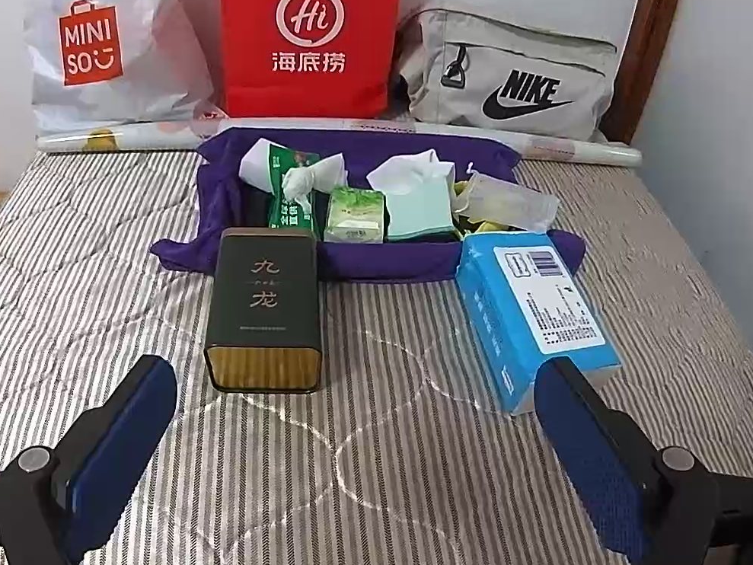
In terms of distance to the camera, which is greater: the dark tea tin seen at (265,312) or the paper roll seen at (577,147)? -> paper roll
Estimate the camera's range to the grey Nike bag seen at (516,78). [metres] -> 0.601
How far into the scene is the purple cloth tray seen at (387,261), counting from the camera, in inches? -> 16.4
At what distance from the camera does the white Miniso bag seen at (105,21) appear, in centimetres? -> 44.9
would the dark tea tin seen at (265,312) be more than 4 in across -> no
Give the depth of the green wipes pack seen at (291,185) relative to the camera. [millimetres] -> 446
